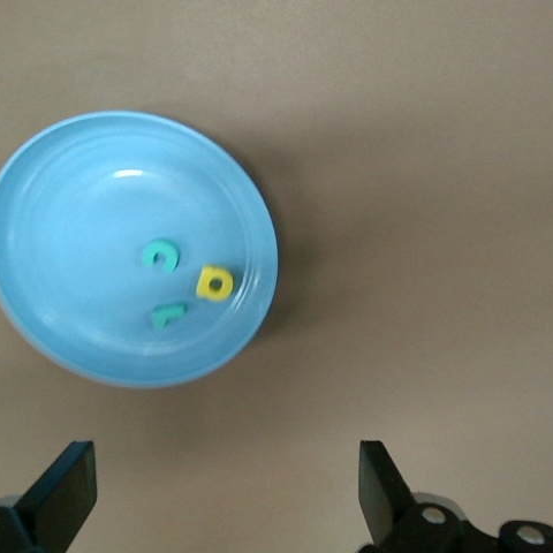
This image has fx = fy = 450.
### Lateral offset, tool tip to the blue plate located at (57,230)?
Left 13.0 centimetres

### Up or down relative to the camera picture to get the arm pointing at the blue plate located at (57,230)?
Up

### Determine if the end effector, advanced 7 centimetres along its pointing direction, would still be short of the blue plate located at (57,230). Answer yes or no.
Yes

